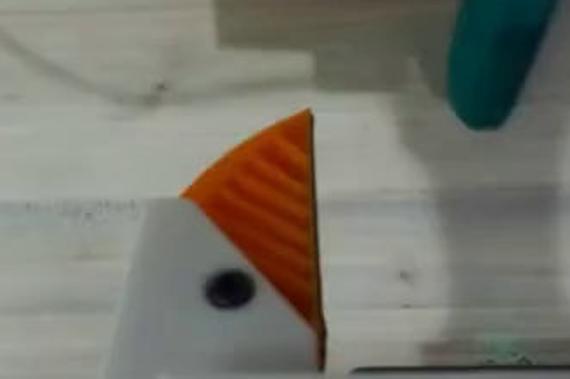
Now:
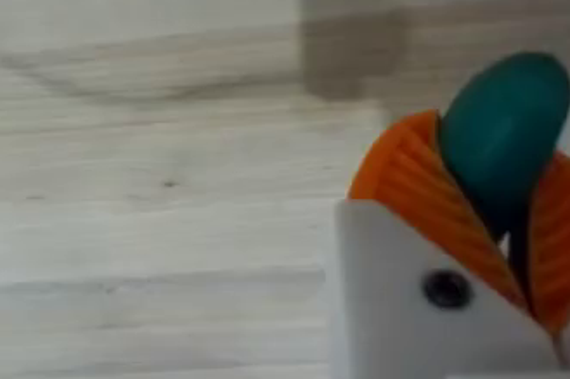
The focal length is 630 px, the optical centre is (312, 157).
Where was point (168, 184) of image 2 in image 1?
[159, 88]
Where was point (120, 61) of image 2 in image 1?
out of view
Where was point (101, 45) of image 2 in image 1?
out of view
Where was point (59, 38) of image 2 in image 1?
out of view
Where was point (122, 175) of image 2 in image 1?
[108, 75]
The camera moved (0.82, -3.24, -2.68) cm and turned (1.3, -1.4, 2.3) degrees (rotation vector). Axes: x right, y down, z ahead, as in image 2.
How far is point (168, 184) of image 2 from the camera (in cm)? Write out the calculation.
In image 1: (159, 88)
Lens distortion: small
Corrected for the turn = (159, 88) rotated by (-1.3, 1.4, -2.3) degrees = (173, 109)
Shift in y = 109 - 184 = -75 px
Pixels from centre = 109 - 157 = -48 px
Depth = (focal length * move down - pixels from centre * move ahead) / shift = (630 * (-3.24) - (-48) * (-2.68)) / (-75) = (-2041.2 - 128.64) / (-75) = -2169.84 / (-75) = 28.9 cm
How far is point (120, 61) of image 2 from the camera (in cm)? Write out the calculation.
In image 1: out of view, so can't triangulate
Depth by eye: about 25.5 cm
